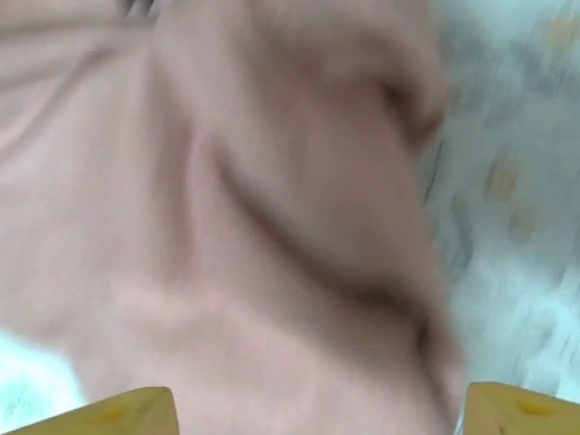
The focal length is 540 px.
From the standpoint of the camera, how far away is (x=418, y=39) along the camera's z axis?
0.620 feet

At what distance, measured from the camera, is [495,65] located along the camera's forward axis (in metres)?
0.200

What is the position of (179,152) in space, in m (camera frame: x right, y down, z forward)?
(-0.040, -0.024, 0.196)

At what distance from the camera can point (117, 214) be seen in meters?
0.197

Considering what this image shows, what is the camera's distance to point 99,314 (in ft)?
0.650

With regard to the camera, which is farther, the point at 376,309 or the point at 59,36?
the point at 59,36

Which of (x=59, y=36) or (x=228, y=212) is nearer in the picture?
(x=228, y=212)

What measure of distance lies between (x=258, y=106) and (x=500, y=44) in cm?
9.6

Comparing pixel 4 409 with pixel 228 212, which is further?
pixel 4 409

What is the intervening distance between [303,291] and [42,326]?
0.103 m

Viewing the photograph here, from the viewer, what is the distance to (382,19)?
7.35 inches

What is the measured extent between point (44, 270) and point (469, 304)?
0.519ft

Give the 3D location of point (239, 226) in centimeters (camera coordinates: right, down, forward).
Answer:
(-1.7, 0.3, 18.5)

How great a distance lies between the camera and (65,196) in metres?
0.204

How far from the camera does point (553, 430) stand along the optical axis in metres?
0.071

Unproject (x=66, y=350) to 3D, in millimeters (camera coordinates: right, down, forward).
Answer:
(-84, 50, 207)

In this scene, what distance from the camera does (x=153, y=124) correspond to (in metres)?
0.196

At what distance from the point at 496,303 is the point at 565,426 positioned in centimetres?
13.0

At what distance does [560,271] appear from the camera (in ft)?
0.638

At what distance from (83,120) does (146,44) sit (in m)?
0.037

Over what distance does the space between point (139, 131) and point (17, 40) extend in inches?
2.67
